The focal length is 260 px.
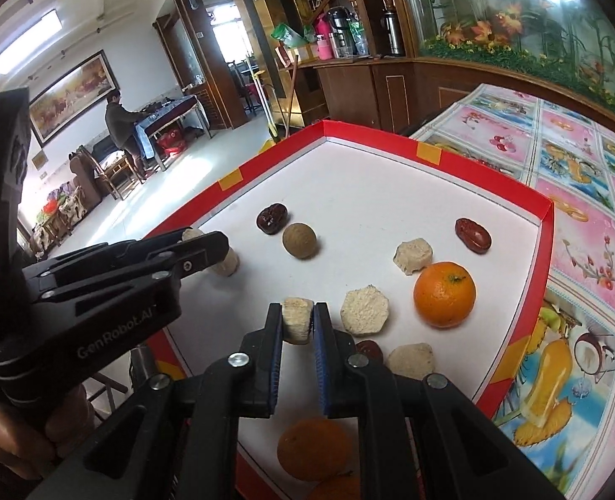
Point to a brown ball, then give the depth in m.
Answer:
[298,240], 0.166 m

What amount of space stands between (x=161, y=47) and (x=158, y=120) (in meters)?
2.127

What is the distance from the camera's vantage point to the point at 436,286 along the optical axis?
114mm

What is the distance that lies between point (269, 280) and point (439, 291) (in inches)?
4.23

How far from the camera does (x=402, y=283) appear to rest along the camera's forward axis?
0.491 feet

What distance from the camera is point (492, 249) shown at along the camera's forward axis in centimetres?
14.9

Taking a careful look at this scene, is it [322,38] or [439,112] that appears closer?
[439,112]

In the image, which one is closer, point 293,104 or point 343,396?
point 343,396

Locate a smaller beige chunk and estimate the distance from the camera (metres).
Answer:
(297, 320), 0.113 metres

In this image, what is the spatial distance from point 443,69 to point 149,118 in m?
3.280

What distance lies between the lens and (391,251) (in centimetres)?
16.7

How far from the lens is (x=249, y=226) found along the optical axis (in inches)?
8.45

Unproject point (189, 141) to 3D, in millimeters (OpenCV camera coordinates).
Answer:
(-1798, -1677, 3419)

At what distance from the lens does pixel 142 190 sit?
2.636 m

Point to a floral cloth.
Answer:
[583,230]

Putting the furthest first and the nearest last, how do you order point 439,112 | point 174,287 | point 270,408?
point 439,112
point 174,287
point 270,408

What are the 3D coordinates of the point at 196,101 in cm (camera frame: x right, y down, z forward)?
(-149.3, -202.3, 285.7)

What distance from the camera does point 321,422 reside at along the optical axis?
9.2cm

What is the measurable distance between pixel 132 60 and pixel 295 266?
5.167 m

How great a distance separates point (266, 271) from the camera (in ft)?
0.582
